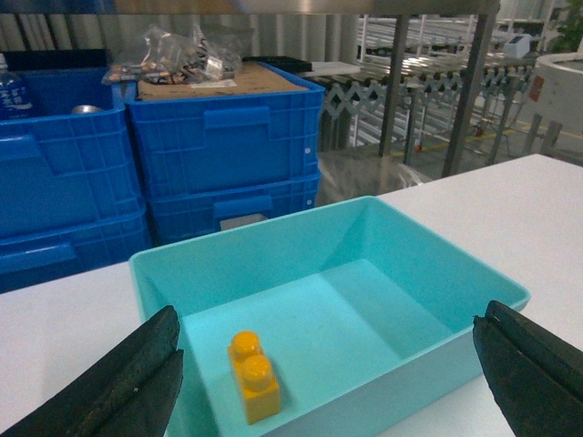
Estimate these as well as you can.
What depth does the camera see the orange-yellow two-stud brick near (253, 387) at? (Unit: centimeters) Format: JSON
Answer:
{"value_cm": 30.0}
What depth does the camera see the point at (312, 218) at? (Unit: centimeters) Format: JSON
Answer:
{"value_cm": 46.3}
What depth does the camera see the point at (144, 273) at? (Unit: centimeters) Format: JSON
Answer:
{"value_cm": 38.2}
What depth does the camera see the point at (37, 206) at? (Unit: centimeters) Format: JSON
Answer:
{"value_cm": 49.4}
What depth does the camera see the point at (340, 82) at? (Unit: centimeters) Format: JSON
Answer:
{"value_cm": 171.5}
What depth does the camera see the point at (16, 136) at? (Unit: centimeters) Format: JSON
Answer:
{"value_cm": 44.2}
